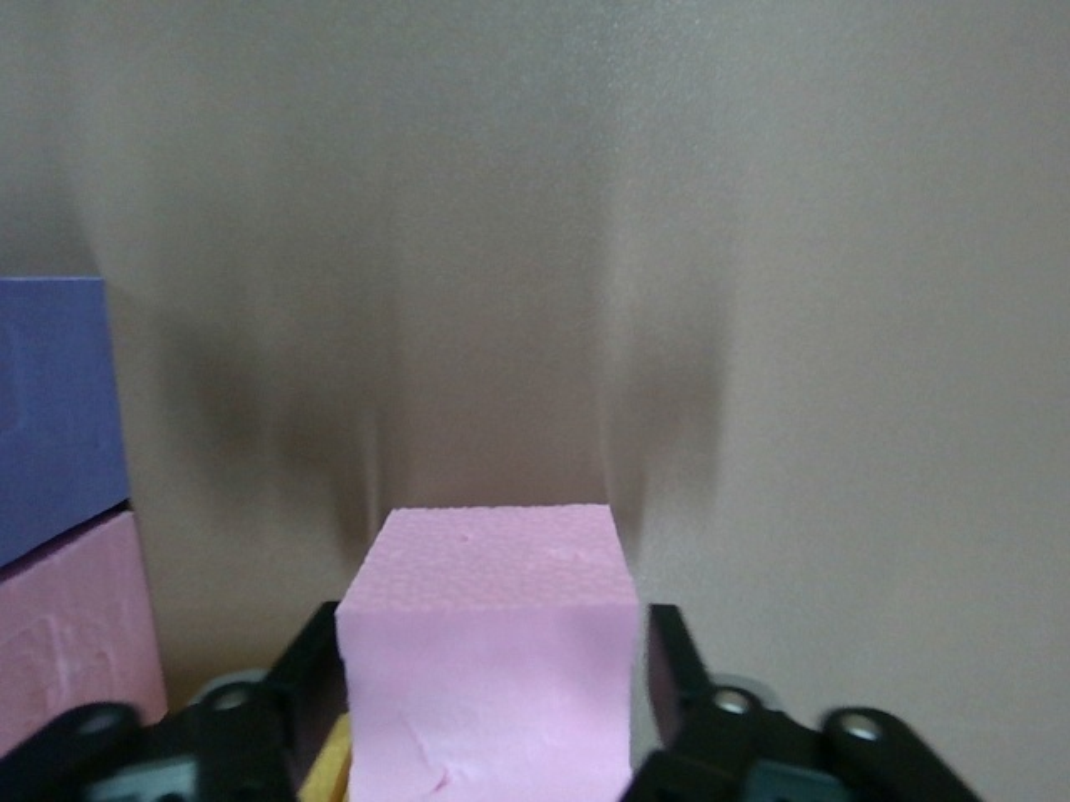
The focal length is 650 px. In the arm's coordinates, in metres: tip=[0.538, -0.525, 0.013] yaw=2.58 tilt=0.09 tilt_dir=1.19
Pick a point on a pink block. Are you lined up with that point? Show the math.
Pink block: at (487, 645)
Spot straight below the gripper: (499, 653)
Offset right in the picture ≈ 0.000 m
Offset up in the picture ≈ 0.027 m
Picture right, in the arm's axes = (cos(yaw), sin(yaw)) = (cos(2.58), sin(2.58)) = (-0.846, 0.533)
Picture up, in the arm's axes = (-sin(yaw), cos(yaw)) = (-0.533, -0.846)
Move = offset right · picture right + offset up · picture up = 0.000 · (-0.846, 0.533) + 0.027 · (-0.533, -0.846) = (-0.014, -0.023) m
Target = tip + move = (0.538, -0.525) + (-0.014, -0.023) = (0.524, -0.548) m
Length of the move = √((-0.014)² + (-0.023)²) = 0.027 m
Lined up (within 0.02 m)? 0.027 ≥ 0.02, so no
